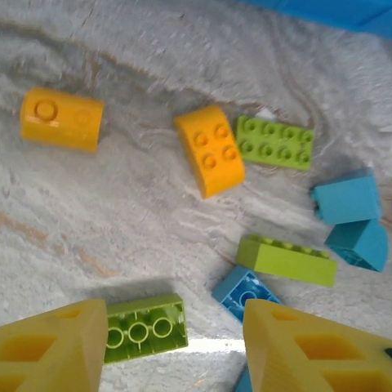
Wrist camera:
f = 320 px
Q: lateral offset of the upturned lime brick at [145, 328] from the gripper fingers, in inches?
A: left 0.7 in
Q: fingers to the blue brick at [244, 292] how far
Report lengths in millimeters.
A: 142 mm
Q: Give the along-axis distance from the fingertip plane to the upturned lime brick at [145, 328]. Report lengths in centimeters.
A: 8.2 cm
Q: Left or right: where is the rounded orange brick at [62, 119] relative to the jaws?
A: left
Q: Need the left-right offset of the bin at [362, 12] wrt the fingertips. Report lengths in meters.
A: right 0.132 m
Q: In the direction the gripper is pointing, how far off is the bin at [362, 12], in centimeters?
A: 18.9 cm
